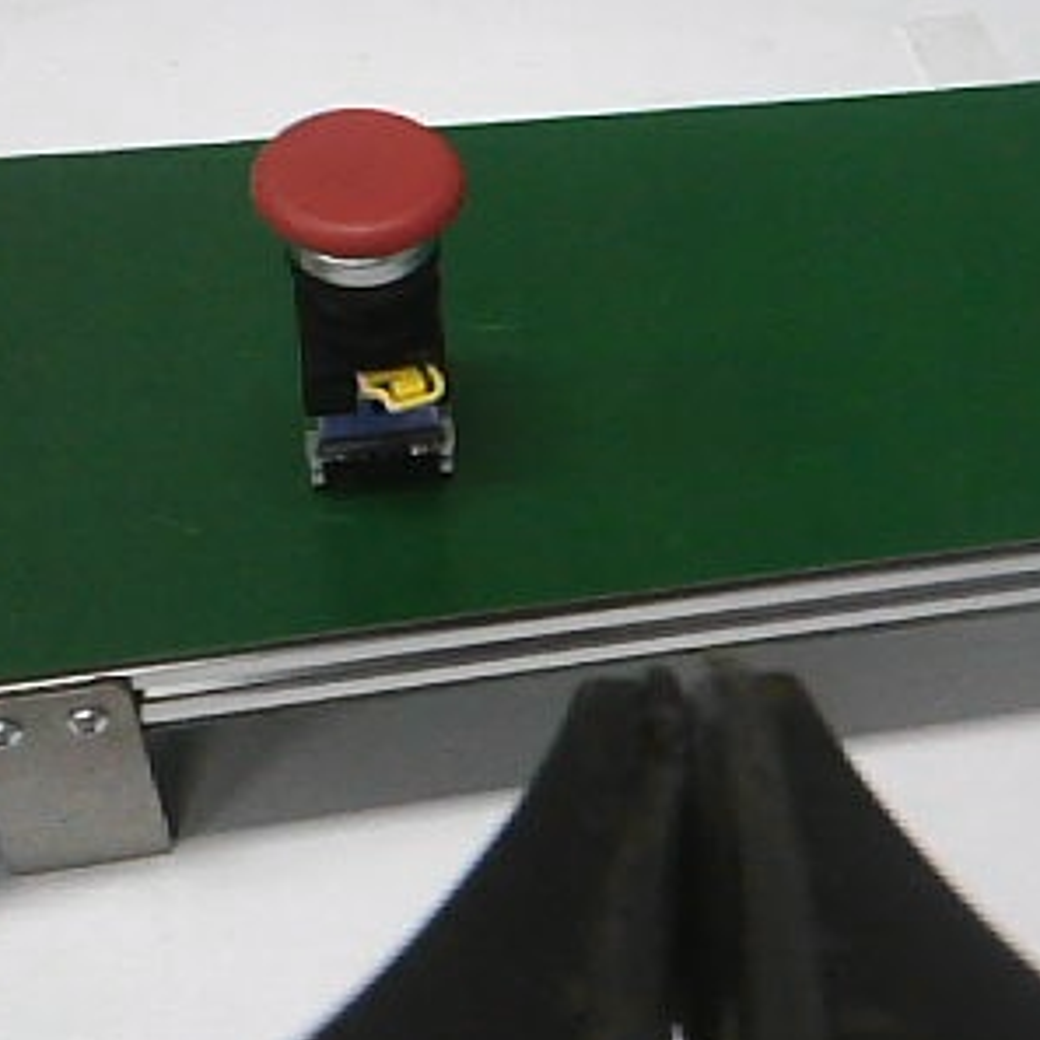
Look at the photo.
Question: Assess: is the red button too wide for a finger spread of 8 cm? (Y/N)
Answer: N.

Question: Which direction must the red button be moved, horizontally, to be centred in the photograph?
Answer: Right.

